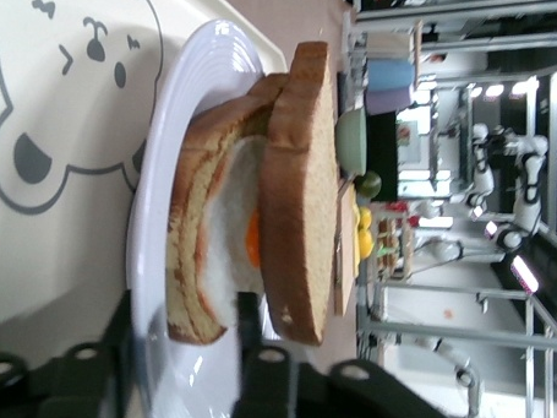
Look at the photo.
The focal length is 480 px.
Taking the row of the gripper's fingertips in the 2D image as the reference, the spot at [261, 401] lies below it.
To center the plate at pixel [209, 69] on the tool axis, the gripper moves 7 mm right and 96 mm up.
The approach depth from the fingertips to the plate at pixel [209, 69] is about 54 mm.
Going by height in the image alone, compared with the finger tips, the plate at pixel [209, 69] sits higher.
